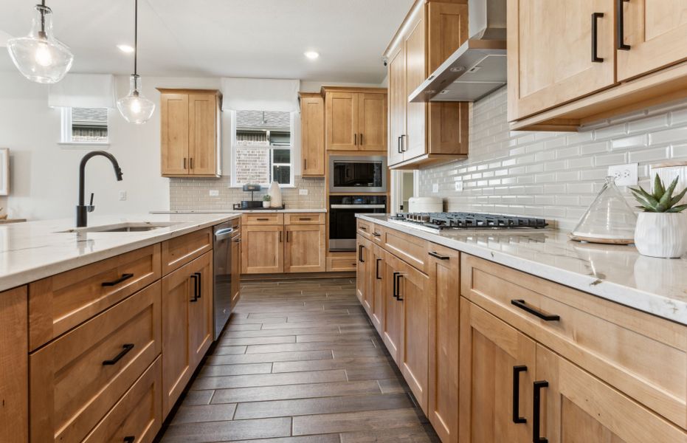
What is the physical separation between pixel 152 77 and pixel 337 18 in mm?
3075

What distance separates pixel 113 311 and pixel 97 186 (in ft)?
16.2

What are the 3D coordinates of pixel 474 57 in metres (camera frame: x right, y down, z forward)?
(0.63, -0.80, 1.76)

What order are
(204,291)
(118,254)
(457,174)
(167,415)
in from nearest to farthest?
(118,254), (167,415), (204,291), (457,174)

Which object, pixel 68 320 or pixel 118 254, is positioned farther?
pixel 118 254

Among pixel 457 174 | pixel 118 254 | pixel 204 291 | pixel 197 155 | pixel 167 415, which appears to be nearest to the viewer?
pixel 118 254

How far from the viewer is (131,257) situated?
125 centimetres

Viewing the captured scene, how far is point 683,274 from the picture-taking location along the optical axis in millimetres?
689

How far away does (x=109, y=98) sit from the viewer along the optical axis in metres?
5.02

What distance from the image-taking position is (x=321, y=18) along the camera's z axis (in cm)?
355

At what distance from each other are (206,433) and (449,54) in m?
2.66

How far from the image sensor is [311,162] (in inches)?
201

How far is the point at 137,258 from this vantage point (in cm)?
130

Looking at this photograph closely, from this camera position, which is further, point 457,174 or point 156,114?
point 156,114

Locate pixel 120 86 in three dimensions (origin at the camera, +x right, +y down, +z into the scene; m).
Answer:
(-3.13, -1.89, 5.11)

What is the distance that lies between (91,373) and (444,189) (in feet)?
8.49

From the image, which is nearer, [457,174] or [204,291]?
[204,291]

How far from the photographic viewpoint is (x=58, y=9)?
338 centimetres

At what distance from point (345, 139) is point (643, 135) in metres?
3.89

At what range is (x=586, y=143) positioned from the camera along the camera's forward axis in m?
1.52

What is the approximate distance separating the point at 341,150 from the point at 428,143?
2413 millimetres

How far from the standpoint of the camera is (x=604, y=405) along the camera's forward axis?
652 millimetres

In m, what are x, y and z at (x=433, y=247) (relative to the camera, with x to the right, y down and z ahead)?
(0.37, 0.11, 1.49)
